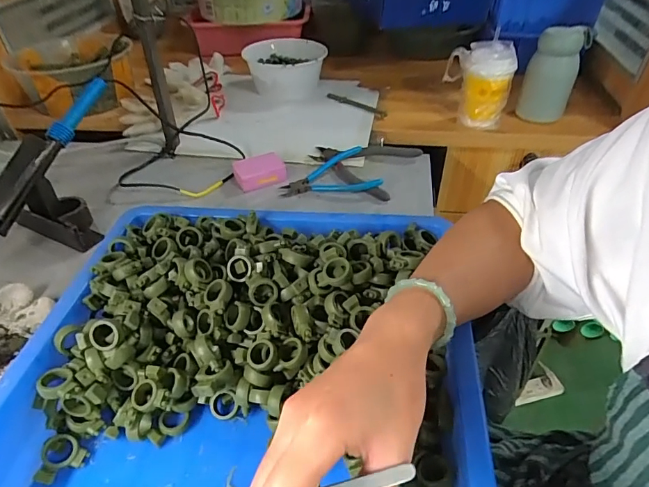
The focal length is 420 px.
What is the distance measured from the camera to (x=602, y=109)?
2.809 ft

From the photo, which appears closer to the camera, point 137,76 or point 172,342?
point 172,342

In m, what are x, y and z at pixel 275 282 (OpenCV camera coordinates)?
(-0.045, 0.037, 0.391)

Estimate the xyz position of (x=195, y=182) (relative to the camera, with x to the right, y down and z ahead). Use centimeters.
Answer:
(-20.7, -9.5, 68.4)

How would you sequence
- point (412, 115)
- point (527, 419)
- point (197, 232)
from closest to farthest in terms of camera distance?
point (197, 232) → point (412, 115) → point (527, 419)

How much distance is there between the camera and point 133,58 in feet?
3.42

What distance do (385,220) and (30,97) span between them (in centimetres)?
82.4

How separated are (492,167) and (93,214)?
2.334ft

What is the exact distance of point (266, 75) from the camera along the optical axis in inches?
34.12

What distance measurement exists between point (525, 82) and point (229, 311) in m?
0.68

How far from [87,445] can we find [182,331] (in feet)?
0.40

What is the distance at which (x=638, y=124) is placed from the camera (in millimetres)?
275

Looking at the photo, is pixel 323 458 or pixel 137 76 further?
pixel 137 76

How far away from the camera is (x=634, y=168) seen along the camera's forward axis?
265 mm

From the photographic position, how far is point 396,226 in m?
0.46

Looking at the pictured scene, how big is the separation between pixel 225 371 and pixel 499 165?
2.274ft

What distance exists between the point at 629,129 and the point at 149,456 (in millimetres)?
433

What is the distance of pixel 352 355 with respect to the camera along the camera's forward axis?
24.7 cm

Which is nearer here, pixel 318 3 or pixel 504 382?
pixel 504 382

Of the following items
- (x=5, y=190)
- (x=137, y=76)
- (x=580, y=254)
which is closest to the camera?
(x=580, y=254)

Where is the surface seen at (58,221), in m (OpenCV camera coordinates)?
(-0.350, -0.027, 0.558)

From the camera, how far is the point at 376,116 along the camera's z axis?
2.693ft

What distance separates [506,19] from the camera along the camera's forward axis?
0.90m
